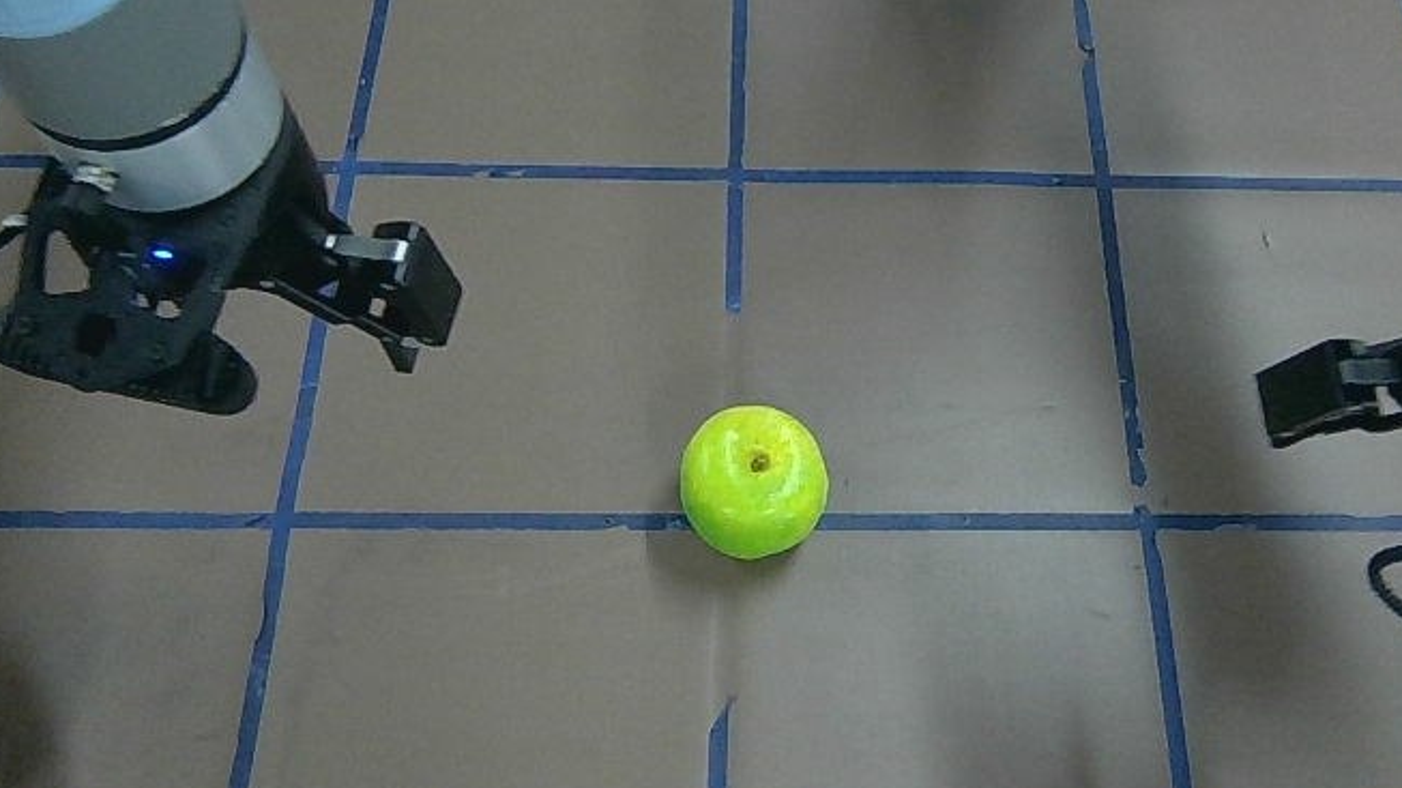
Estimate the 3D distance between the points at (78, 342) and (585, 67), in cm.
54.7
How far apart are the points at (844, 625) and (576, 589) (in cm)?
15.0
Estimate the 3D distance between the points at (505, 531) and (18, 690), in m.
0.261
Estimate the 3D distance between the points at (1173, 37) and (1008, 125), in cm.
14.6
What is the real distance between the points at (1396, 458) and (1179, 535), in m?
0.147
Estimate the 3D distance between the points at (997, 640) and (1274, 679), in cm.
15.4
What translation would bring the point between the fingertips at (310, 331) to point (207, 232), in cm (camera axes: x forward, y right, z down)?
-16.8, 2.6, -3.7
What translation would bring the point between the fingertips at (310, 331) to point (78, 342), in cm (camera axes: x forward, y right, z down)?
-17.9, -1.2, 0.0
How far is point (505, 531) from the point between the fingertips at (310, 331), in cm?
20.8
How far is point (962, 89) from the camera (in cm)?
101.6
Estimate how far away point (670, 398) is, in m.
0.892
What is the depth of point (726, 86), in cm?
100.2
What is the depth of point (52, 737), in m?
0.775
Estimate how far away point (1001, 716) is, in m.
0.802
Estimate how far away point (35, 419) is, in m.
0.866
